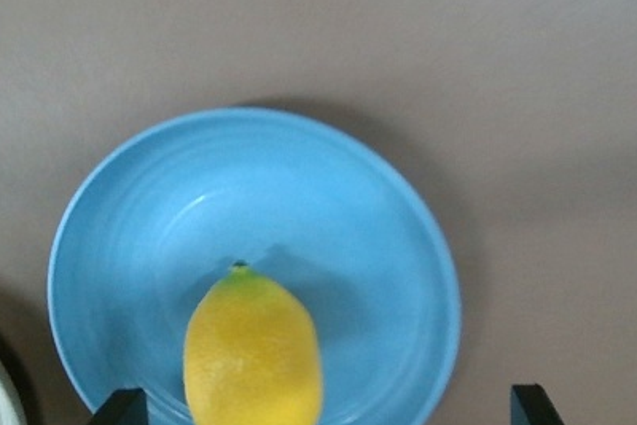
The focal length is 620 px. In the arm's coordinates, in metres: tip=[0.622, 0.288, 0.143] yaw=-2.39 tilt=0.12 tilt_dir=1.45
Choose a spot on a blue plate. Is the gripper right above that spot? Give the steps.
Blue plate: pixel (336, 201)
Going straight down, the gripper lands at: (371, 243)
Gap right in the picture: about -0.016 m
Gap up in the picture: about 0.021 m
Picture right, in the arm's axes = (cos(yaw), sin(yaw)) = (cos(-2.39), sin(-2.39)) = (-0.731, -0.683)
Picture up, in the arm's axes = (-sin(yaw), cos(yaw)) = (0.683, -0.731)
Move = gap right * picture right + gap up * picture up = -0.016 * (-0.731, -0.683) + 0.021 * (0.683, -0.731) = (0.026, -0.004) m
Target = tip + move = (0.622, 0.288) + (0.026, -0.004) = (0.648, 0.284) m
Distance to move = sqrt(0.026^2 + (-0.004)^2) = 0.026 m
Lined up (within 0.02 m)? 0.026 >= 0.02, so no
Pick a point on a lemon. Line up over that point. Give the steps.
Lemon: pixel (254, 363)
Going straight down, the gripper lands at: (371, 243)
Gap right in the picture: about -0.046 m
Gap up in the picture: about -0.038 m
Picture right, in the arm's axes = (cos(yaw), sin(yaw)) = (cos(-2.39), sin(-2.39)) = (-0.731, -0.683)
Picture up, in the arm's axes = (-sin(yaw), cos(yaw)) = (0.683, -0.731)
Move = gap right * picture right + gap up * picture up = -0.046 * (-0.731, -0.683) + (-0.038) * (0.683, -0.731) = (0.008, 0.059) m
Target = tip + move = (0.622, 0.288) + (0.008, 0.059) = (0.630, 0.347) m
Distance to move = sqrt(0.008^2 + 0.059^2) = 0.060 m
Lined up before the move (within 0.02 m)? 0.060 >= 0.02, so no
